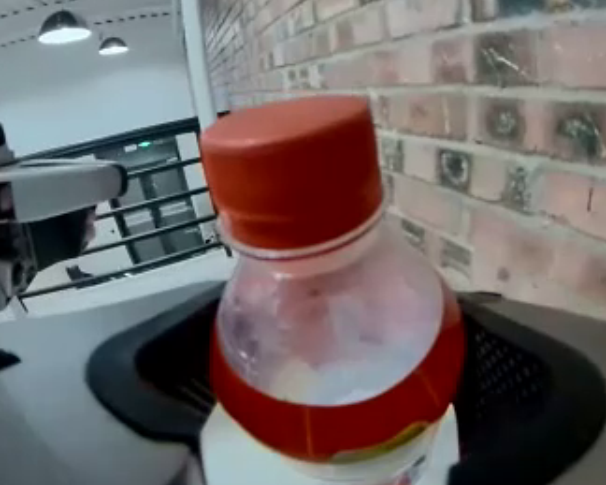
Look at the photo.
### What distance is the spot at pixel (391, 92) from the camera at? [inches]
12.5

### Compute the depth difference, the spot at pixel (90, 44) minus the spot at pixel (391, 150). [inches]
133.0

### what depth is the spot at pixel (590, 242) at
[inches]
6.9

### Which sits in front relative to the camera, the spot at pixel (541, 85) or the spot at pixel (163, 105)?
spot at pixel (541, 85)

